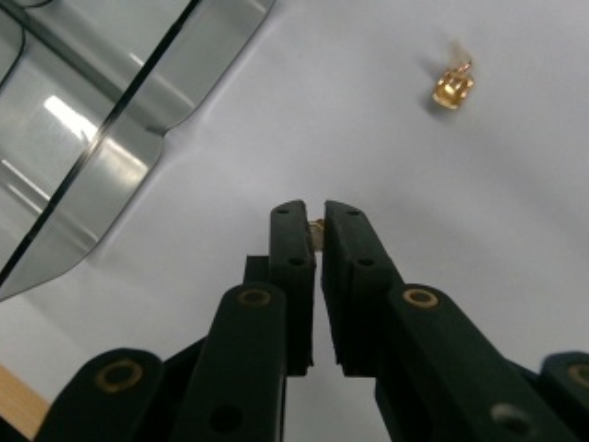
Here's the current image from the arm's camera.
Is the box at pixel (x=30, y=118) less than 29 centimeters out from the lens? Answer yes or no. Yes.
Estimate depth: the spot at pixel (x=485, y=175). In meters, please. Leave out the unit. 0.130
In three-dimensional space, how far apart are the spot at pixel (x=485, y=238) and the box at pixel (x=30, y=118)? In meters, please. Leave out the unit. 0.159
